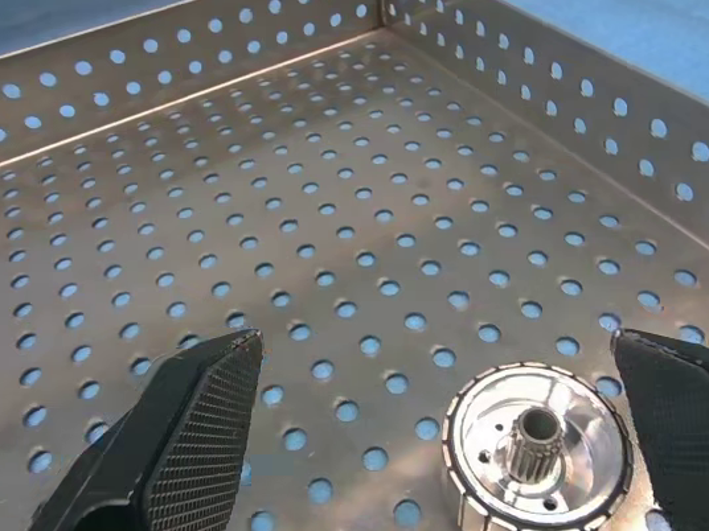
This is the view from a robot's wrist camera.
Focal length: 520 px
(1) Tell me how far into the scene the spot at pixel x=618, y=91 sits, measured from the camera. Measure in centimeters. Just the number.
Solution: 20.6
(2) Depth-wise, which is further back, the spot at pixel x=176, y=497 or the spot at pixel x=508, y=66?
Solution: spot at pixel x=508, y=66
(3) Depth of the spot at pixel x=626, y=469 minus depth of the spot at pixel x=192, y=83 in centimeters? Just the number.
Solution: -17.3
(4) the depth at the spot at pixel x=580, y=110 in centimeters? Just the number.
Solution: 22.7
